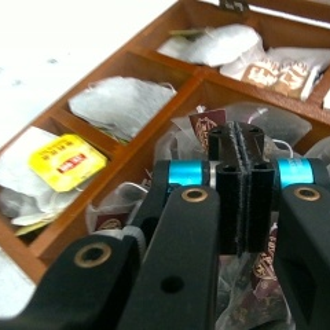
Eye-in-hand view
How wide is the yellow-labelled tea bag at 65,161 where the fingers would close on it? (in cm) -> 2.7
